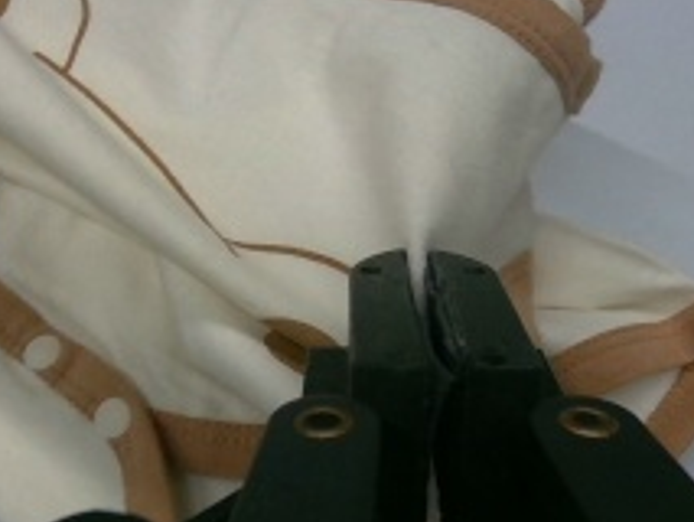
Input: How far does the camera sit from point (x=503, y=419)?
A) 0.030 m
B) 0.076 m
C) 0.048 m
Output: B)
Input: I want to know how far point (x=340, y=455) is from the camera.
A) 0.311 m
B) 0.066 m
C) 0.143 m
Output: B)
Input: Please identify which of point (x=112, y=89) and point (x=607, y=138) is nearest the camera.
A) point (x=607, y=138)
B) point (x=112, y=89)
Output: B)
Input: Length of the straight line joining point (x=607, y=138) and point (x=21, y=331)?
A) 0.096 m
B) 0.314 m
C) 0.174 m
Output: C)
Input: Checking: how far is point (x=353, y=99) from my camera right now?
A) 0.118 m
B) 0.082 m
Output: A)
